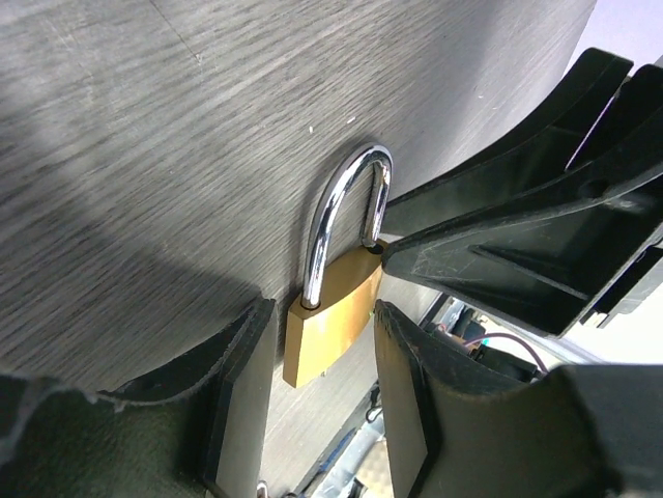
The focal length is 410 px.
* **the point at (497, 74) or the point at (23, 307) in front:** point at (23, 307)
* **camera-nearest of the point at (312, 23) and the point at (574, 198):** point at (312, 23)
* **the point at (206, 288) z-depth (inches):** 5
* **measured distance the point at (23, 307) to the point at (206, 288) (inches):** 2
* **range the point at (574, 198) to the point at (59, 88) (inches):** 5
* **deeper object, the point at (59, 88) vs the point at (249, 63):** point at (249, 63)
